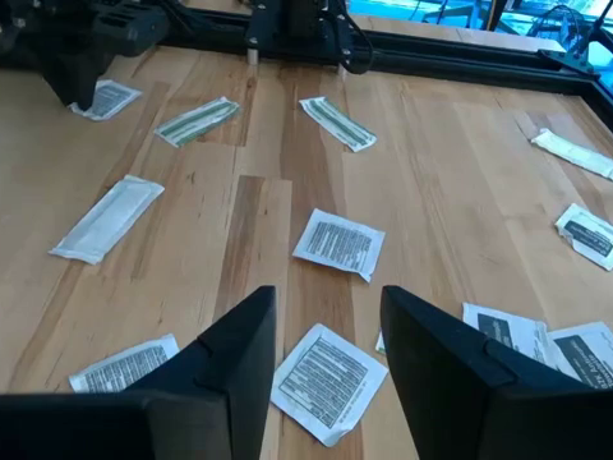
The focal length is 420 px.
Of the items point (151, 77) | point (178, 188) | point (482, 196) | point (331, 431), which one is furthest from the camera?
point (151, 77)

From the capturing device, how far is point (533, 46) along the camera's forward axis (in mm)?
607

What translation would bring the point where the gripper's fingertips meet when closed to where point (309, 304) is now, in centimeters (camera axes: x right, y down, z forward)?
(-0.5, 2.9, 15.9)

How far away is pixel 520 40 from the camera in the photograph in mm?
620

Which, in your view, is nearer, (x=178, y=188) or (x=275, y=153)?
(x=178, y=188)

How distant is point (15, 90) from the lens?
38.6 cm

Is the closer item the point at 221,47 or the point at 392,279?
the point at 392,279

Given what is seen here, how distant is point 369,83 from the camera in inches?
19.13

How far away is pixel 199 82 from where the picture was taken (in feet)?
1.444

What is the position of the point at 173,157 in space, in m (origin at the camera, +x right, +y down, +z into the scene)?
(-0.114, -0.062, 0.349)

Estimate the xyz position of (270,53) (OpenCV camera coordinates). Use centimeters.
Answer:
(-4.3, -20.6, 47.9)

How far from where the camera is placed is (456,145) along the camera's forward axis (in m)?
0.420

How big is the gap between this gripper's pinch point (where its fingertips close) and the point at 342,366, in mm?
146

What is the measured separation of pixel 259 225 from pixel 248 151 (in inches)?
3.61

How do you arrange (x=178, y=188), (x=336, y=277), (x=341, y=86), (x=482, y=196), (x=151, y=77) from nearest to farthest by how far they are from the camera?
(x=336, y=277) < (x=178, y=188) < (x=482, y=196) < (x=151, y=77) < (x=341, y=86)

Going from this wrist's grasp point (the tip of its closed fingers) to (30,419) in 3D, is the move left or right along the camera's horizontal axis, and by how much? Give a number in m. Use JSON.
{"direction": "left", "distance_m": 0.031}

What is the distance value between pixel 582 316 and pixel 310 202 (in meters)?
0.211

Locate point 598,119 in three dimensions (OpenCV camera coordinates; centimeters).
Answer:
(34.5, -13.1, 49.7)

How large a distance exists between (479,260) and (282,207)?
0.155 meters

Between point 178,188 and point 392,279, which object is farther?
point 178,188

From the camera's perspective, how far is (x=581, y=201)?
38.3 cm

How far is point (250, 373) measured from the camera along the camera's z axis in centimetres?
7.2

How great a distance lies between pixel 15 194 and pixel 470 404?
33.9cm

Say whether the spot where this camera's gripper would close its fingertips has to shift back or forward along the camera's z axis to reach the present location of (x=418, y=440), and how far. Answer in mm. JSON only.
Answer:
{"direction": "back", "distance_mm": 25}

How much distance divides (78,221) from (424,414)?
281 millimetres

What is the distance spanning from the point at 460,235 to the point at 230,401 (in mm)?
302

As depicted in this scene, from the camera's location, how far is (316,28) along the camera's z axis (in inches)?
19.40
